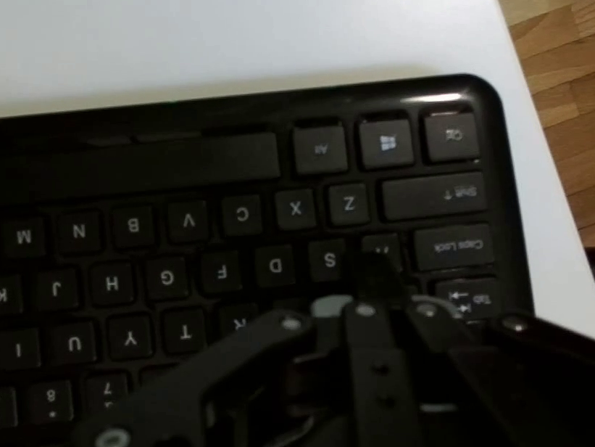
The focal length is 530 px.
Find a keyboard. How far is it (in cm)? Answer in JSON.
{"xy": [40, 250], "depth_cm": 18.4}
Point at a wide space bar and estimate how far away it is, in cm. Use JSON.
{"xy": [191, 163], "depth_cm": 18.7}
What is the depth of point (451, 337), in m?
0.115
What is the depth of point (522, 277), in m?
0.190
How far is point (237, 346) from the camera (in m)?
0.112
